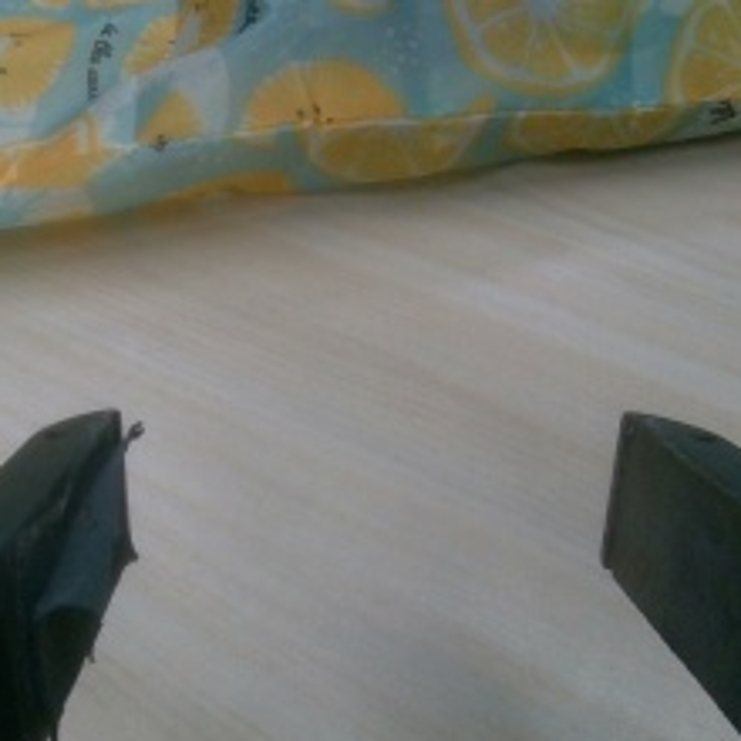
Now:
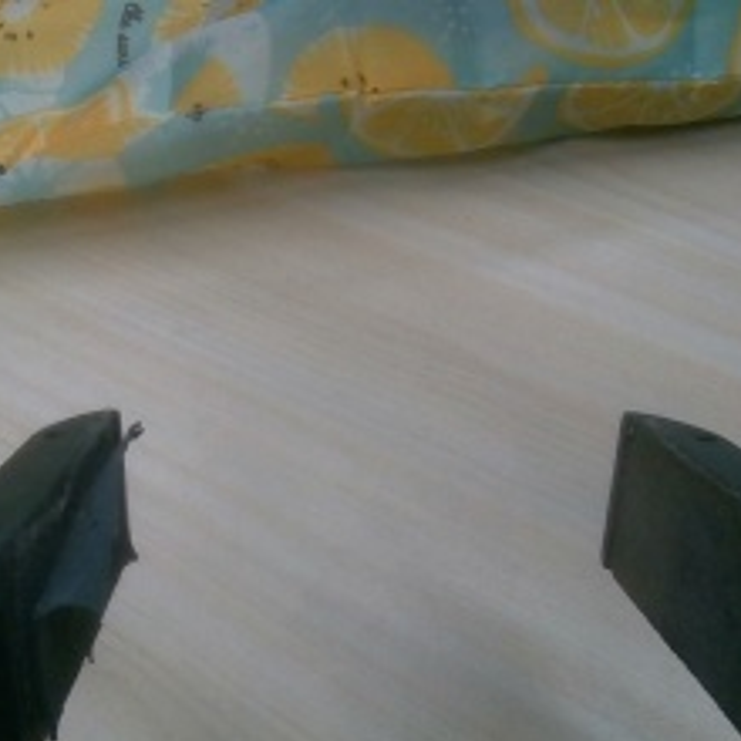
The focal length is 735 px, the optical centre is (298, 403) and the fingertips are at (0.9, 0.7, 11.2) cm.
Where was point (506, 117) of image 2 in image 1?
[456, 144]
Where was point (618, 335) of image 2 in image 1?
[564, 349]
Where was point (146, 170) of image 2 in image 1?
[112, 198]
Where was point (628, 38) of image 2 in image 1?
[569, 70]
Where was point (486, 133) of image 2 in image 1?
[438, 159]
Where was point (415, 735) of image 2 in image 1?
[367, 734]
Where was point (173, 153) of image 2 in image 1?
[138, 181]
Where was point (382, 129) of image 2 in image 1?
[338, 157]
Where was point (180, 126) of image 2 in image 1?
[144, 156]
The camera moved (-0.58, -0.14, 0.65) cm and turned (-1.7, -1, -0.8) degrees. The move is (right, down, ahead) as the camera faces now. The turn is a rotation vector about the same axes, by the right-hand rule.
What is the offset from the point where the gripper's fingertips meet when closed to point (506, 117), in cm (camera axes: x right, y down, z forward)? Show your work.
Match in image 1: (456, 144)
Lens distortion: small
Corrected for the turn = (456, 144) rotated by (1.7, 1, 0.8) degrees = (475, 120)
Parallax in x = 475 − 506 = -31 px
Pixels from centre = 475 − 298 = 177 px
Depth = (focal length × move right − pixels from centre × move ahead) / parallax = (735 × (-0.58) − 177 × 0.65) / (-31) = (-426.3 − 115.05) / (-31) = -541.35 / (-31) = 17.5 cm
Right of the camera = (x − centre x) × depth / focal length = (506 − 298) × 17.5 / 735 = 5.0 cm
Down from the camera = (y − centre y) × depth / focal length = (117 − 403) × 17.5 / 735 = -6.8 cm
From the fingertips = (right, down, depth) − fingertips = (5.0, -6.8, 17.5) − (0.9, 0.7, 11.2) = (4.1, -7.5, 6.3) cm
Between the fingers? no
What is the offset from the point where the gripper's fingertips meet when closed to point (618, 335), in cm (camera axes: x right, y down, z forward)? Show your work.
Match in image 1: (564, 349)
Lens distortion: small
Corrected for the turn = (564, 349) rotated by (1.7, 1, 0.8) degrees = (580, 330)
Parallax in x = 580 − 618 = -38 px
Pixels from centre = 580 − 298 = 282 px
Depth = (focal length × move right − pixels from centre × move ahead) / parallax = (735 × (-0.58) − 282 × 0.65) / (-38) = (-426.3 − 183.3) / (-38) = -609.6 / (-38) = 16.0 cm
Right of the camera = (x − centre x) × depth / focal length = (618 − 298) × 16.0 / 735 = 7.0 cm
Down from the camera = (y − centre y) × depth / focal length = (335 − 403) × 16.0 / 735 = -1.5 cm
From the fingertips = (right, down, depth) − fingertips = (7.0, -1.5, 16.0) − (0.9, 0.7, 11.2) = (6.1, -2.2, 4.8) cm
Between the fingers? no
